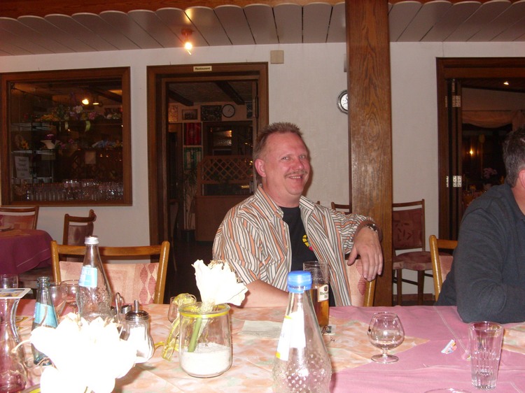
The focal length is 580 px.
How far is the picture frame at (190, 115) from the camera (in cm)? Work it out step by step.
Endpoints: (181, 114), (198, 114)
Real size ≈ 31.1 cm
Size in the image = 198 - 181 = 17 px
Depth = focal length · real size / size in the image = 580 · 31.1 / 17 = 1061.1 cm
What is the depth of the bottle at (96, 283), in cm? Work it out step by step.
Endpoints: (94, 235), (94, 319)
Real size ≈ 19.0 cm
Size in the image = 319 - 235 = 84 px
Depth = focal length · real size / size in the image = 580 · 19.0 / 84 = 131.2 cm
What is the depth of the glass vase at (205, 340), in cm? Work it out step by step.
Endpoints: (200, 302), (200, 377)
Real size ≈ 15.9 cm
Size in the image = 377 - 302 = 75 px
Depth = focal length · real size / size in the image = 580 · 15.9 / 75 = 123.0 cm
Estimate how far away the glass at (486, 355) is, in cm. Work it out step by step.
Endpoints: (486, 321), (486, 390)
Real size ≈ 13.2 cm
Size in the image = 390 - 321 = 69 px
Depth = focal length · real size / size in the image = 580 · 13.2 / 69 = 111.0 cm
